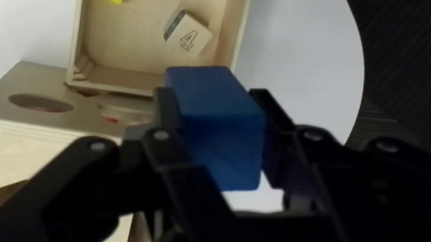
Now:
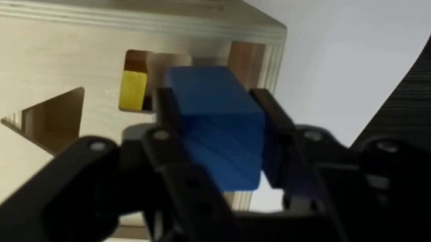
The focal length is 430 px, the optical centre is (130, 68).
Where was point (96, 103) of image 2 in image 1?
hidden
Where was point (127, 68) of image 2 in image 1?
hidden
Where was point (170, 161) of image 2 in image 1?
on the gripper
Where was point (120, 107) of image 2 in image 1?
hidden
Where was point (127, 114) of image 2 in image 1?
hidden
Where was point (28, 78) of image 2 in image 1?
out of view
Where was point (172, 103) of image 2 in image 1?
on the gripper
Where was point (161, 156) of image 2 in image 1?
on the gripper
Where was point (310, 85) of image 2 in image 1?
hidden
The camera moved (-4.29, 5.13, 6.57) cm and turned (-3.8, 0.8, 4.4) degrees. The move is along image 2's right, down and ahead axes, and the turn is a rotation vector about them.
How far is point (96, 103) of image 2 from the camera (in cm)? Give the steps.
Match in image 1: hidden, so can't triangulate
Estimated depth ≈ 23.2 cm
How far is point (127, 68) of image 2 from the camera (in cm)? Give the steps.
Match in image 1: hidden, so can't triangulate
Estimated depth ≈ 23.7 cm
